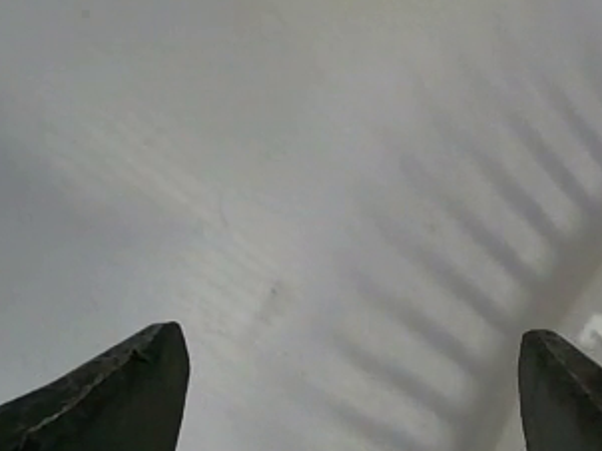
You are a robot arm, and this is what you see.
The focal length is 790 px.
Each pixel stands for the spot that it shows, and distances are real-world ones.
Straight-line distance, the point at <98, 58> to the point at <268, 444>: 143 mm.
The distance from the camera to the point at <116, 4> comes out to 252 mm.
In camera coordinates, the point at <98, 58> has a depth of 251 mm.
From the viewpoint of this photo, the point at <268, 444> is 282 mm away.
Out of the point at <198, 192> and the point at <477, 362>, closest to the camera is the point at <198, 192>.
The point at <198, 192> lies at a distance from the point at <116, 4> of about 63 mm.
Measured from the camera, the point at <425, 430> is 309 mm away.
